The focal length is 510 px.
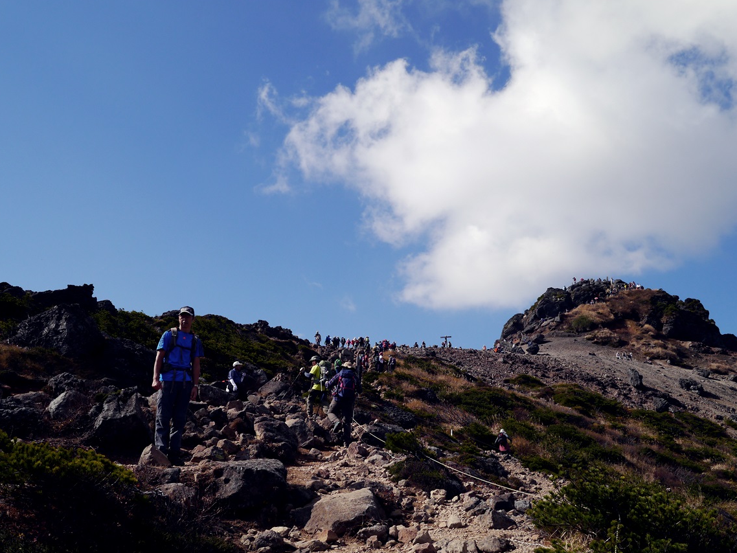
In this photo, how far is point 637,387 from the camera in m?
36.5

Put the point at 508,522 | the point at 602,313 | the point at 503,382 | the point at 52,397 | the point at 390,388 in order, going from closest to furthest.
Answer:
the point at 508,522 → the point at 52,397 → the point at 390,388 → the point at 503,382 → the point at 602,313

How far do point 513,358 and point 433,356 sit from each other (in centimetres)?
833

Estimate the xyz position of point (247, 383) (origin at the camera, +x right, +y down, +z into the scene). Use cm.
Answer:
(-331, 293, 1400)

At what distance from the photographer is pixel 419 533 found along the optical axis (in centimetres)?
487

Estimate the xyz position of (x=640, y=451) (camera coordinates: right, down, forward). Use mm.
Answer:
(9635, 6214, 18058)

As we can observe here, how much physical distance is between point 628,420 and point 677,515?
25402 mm

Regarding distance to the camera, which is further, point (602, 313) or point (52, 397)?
point (602, 313)

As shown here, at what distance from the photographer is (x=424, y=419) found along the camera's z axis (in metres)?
15.3

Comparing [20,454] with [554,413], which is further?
[554,413]

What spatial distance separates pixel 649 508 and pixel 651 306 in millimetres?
63578

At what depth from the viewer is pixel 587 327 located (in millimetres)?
57746

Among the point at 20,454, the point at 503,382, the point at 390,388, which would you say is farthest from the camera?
the point at 503,382

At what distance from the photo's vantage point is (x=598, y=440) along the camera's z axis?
1852cm

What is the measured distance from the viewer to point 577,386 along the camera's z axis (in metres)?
32.9

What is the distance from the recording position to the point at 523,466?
11312 mm

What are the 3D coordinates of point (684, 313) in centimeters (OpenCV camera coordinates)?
(3501, 411, 5641)

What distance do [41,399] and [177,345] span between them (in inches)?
118

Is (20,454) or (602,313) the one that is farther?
(602,313)

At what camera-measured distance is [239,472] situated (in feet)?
17.2

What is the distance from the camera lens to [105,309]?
62.8ft

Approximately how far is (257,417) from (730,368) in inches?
2114

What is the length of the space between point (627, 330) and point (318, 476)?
58.3 m
